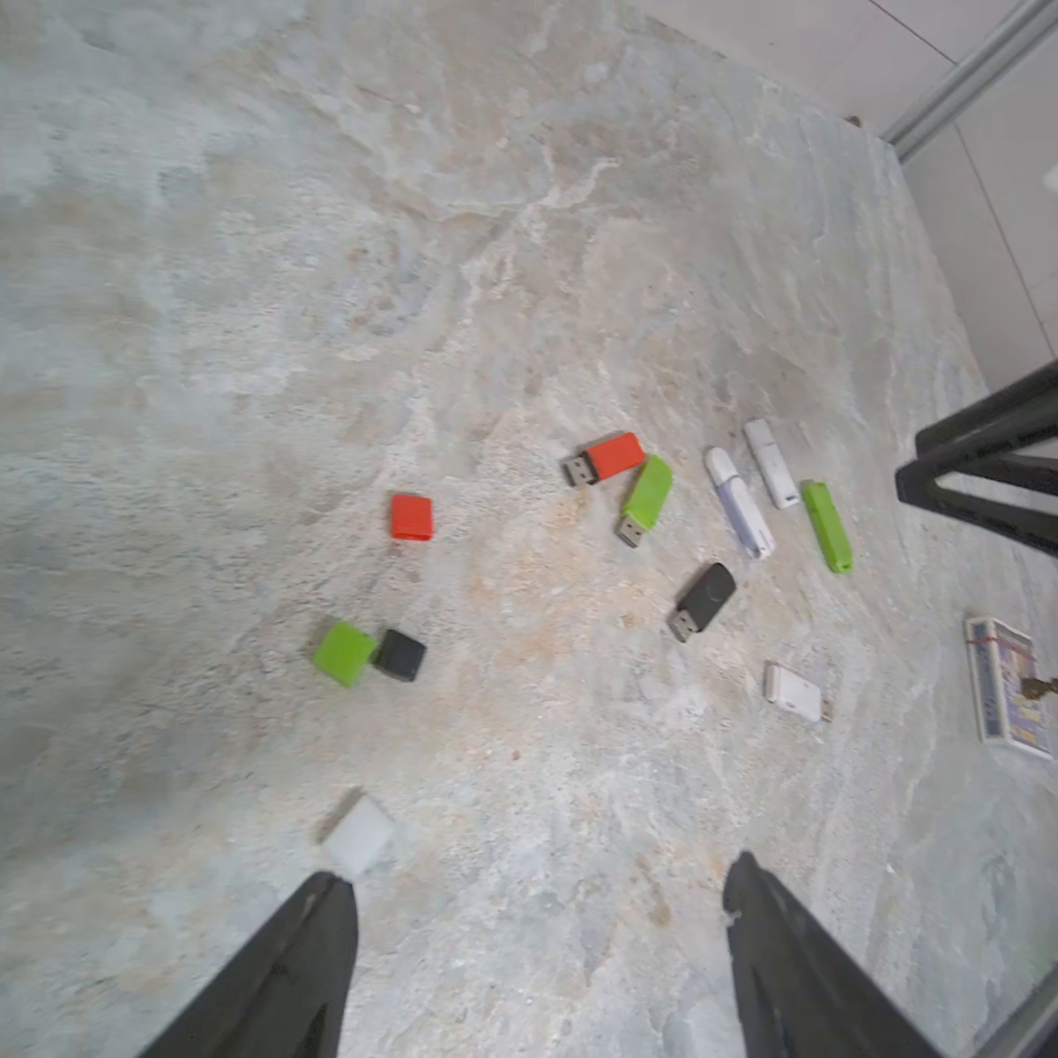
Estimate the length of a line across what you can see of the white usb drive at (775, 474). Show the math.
Real size: about 5.6 cm
Endpoints: (751, 421), (790, 505)
Size in the image = sqrt((790 - 751)^2 + (505 - 421)^2) = 93 px
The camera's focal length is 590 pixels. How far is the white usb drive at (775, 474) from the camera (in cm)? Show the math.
Distance = focal length * real size / size in the image = 590 * 5.6 / 93 = 35.5 cm
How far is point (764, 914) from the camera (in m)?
0.078
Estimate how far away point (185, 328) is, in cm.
22.2
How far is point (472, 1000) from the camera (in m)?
0.207
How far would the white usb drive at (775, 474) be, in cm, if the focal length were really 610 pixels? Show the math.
Distance = focal length * real size / size in the image = 610 * 5.6 / 93 = 36.7 cm
